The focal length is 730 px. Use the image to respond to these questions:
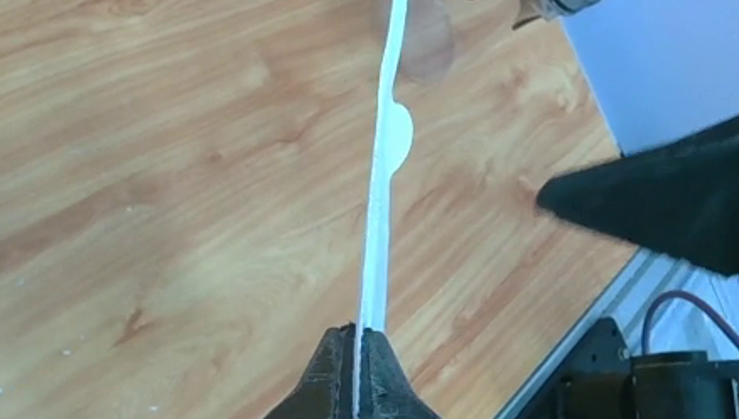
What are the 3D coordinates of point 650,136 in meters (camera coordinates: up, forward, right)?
(0.076, 0.770, 0.293)

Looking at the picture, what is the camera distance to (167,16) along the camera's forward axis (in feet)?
1.426

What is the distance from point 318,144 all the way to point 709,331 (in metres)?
0.508

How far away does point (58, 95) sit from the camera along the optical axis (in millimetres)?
382

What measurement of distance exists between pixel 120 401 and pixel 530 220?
370 mm

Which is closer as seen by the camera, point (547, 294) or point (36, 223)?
point (36, 223)

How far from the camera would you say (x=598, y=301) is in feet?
2.124

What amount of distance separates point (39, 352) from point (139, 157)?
0.117m

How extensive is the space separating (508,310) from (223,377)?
0.255m

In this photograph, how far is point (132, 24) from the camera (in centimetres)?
41.8

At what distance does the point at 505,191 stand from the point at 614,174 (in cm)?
38.1

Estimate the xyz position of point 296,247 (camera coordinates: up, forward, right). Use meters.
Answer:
(-0.024, 0.456, -0.046)

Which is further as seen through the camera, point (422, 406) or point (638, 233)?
point (638, 233)

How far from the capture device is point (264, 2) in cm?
48.2

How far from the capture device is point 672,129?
75.2cm

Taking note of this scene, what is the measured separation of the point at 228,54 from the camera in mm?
456

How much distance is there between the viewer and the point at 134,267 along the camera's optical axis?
38.6 cm

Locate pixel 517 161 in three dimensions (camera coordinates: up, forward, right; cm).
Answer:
(4.0, 61.7, 12.4)

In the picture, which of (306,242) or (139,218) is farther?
(306,242)

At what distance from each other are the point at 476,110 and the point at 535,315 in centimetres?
17.2

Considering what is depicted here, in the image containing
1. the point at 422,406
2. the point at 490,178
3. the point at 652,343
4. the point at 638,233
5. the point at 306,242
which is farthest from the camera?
the point at 652,343

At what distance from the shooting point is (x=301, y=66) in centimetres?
49.1

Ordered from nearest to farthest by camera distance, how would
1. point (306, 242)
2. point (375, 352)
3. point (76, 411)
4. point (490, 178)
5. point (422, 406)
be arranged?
1. point (422, 406)
2. point (375, 352)
3. point (76, 411)
4. point (306, 242)
5. point (490, 178)
